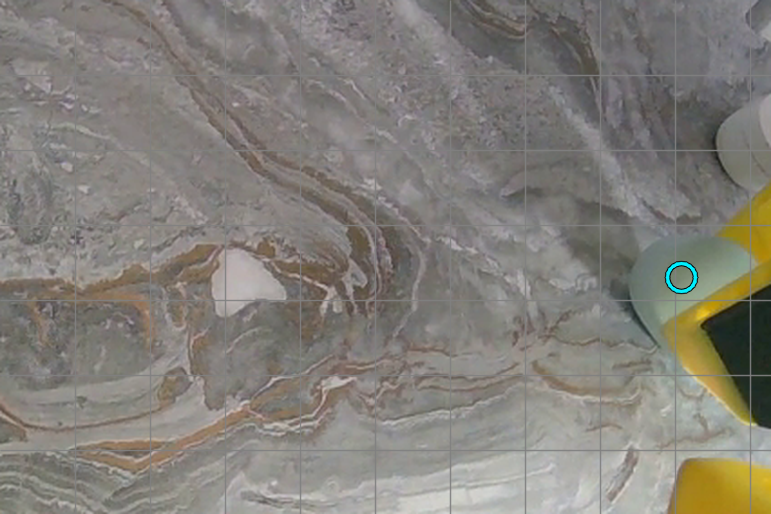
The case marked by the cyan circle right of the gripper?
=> yes
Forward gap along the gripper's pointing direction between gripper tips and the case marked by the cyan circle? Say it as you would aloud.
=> sixteen centimetres
